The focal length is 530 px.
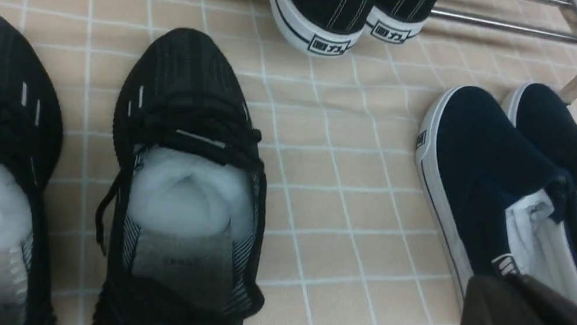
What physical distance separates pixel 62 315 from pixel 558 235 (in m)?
0.365

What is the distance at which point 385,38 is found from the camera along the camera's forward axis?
431 mm

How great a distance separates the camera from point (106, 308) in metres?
0.279

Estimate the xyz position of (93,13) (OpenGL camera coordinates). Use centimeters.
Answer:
(-15.9, 12.2, -44.5)

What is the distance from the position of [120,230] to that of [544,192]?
1.115ft

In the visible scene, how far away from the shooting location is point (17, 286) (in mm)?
274

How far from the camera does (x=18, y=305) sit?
26.9cm

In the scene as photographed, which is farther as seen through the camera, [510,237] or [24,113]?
[510,237]

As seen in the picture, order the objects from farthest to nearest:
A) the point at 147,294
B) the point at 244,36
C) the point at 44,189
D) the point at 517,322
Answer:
the point at 244,36, the point at 44,189, the point at 147,294, the point at 517,322

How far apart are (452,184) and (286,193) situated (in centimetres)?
13.7

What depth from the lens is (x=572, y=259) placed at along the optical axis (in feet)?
1.337

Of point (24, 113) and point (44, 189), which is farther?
point (44, 189)

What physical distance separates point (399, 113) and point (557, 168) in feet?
0.475

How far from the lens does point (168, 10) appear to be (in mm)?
477

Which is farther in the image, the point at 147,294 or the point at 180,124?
the point at 180,124

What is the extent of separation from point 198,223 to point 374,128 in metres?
0.211

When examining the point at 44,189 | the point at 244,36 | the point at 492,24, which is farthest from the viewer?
the point at 492,24

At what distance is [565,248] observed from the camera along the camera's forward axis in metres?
0.412

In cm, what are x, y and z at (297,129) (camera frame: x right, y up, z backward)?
(0.8, 2.8, -44.7)

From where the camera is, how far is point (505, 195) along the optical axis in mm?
414

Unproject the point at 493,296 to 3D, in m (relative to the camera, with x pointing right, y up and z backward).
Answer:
(0.040, -0.026, -0.103)

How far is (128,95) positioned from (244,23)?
17.2 centimetres

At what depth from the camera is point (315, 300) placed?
36.1 centimetres
